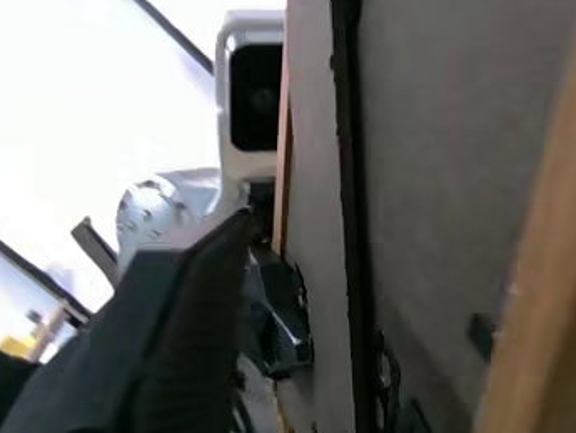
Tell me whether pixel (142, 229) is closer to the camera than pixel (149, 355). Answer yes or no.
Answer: no
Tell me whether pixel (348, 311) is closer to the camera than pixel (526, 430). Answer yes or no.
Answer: no
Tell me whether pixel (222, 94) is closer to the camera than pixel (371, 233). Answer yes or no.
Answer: no
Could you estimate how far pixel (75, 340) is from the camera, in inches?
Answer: 2.9 inches
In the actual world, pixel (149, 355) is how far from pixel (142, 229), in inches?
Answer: 11.4 inches
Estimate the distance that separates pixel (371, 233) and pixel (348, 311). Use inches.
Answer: 0.7 inches
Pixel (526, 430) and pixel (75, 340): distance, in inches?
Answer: 1.8 inches
